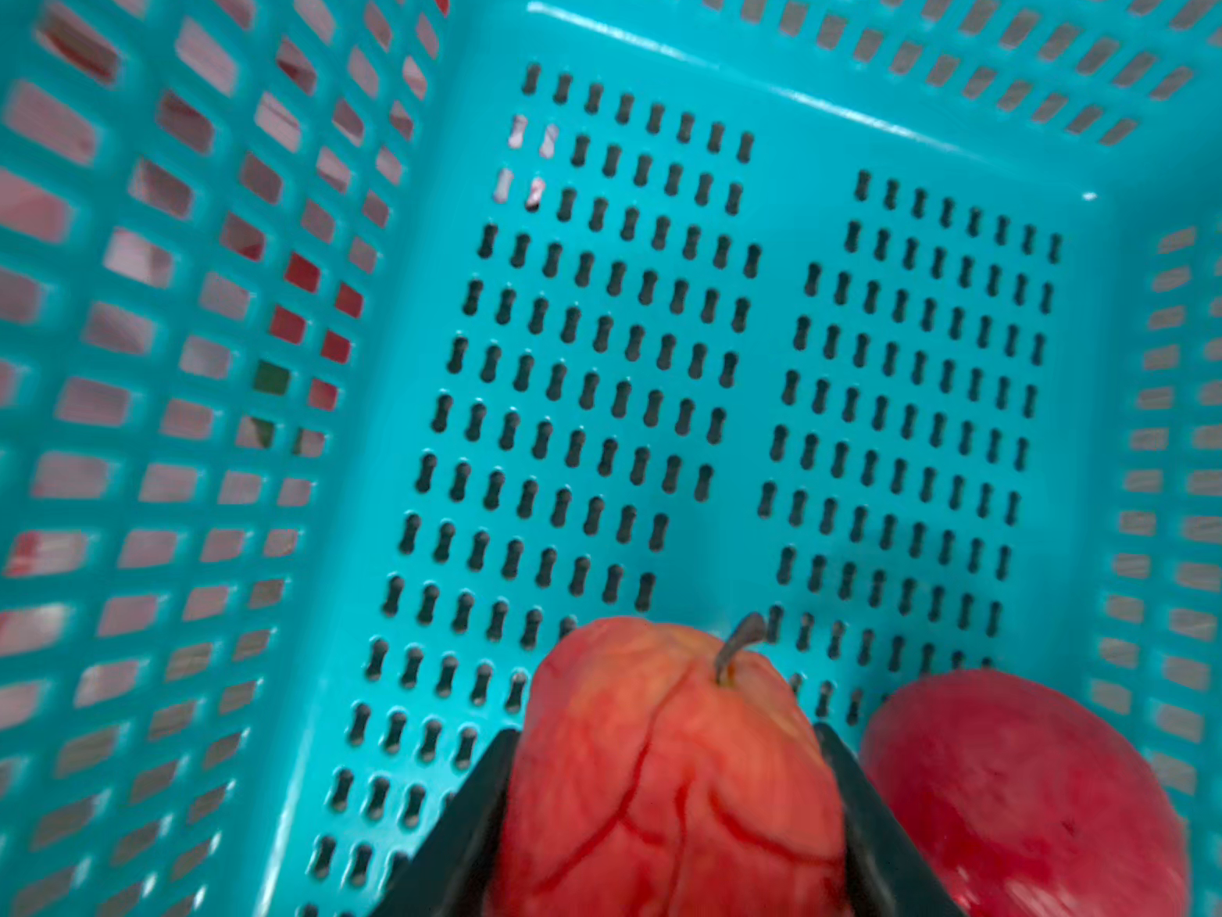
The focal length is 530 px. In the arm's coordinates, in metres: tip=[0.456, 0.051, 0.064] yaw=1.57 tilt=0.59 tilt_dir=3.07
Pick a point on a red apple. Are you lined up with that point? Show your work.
Red apple: at (675, 807)
Going straight down, the gripper lands at: (678, 750)
Offset right in the image ≈ -0.002 m
Offset up in the image ≈ 0.005 m (measured parallel to the ground, though from here the point appears below the landing spot)
Image right, in the arm's axes = (cos(yaw), sin(yaw)) = (cos(1.57), sin(1.57)) = (0.001, 1.000)
Image up, in the arm's axes = (-sin(yaw), cos(yaw)) = (-1.000, 0.001)
Move = offset right × image right + offset up × image up = -0.002 × (0.001, 1.000) + 0.005 × (-1.000, 0.001) = (-0.005, -0.002) m
New position = tip + move = (0.456, 0.051) + (-0.005, -0.002) = (0.451, 0.049) m
Distance to move = √((-0.005)² + (-0.002)²) = 0.005 m
Lined up (within 0.02 m)? 0.005 < 0.02, so yes
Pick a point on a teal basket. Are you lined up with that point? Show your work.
Teal basket: at (905, 316)
Going straight down, the gripper lands at: (678, 750)
Offset right in the image ≈ 0.069 m
Offset up in the image ≈ 0.094 m
Image right, in the arm's axes = (cos(yaw), sin(yaw)) = (cos(1.57), sin(1.57)) = (0.001, 1.000)
Image up, in the arm's axes = (-sin(yaw), cos(yaw)) = (-1.000, 0.001)
Move = offset right × image right + offset up × image up = 0.069 × (0.001, 1.000) + 0.094 × (-1.000, 0.001) = (-0.094, 0.069) m
New position = tip + move = (0.456, 0.051) + (-0.094, 0.069) = (0.362, 0.120) m
Distance to move = √((-0.094)² + 0.069²) = 0.117 m
Lined up (within 0.02 m)? 0.117 ≥ 0.02, so no
